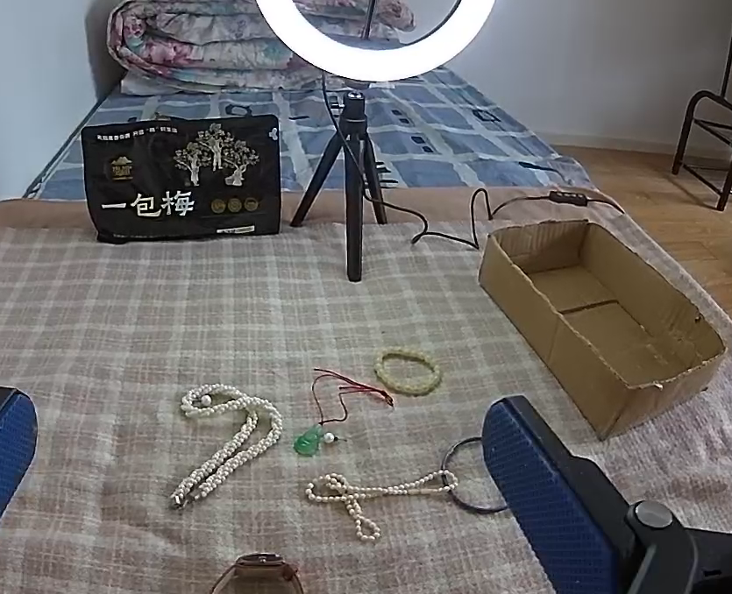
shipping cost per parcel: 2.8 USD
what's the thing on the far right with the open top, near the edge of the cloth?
It's an open, empty cardboard box.
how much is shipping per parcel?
2.8 USD
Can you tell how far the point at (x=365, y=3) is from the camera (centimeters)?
110.9 centimeters
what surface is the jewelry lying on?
a pink and beige checked cloth
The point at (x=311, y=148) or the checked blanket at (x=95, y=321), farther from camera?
The point at (x=311, y=148)
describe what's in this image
Beaded necklaces, a green pendant on a red cord, a pale bracelet, a dark ring and a watch lie on a checked cloth, with a cardboard box, a black packet and a lit ring light on a tripod behind them.
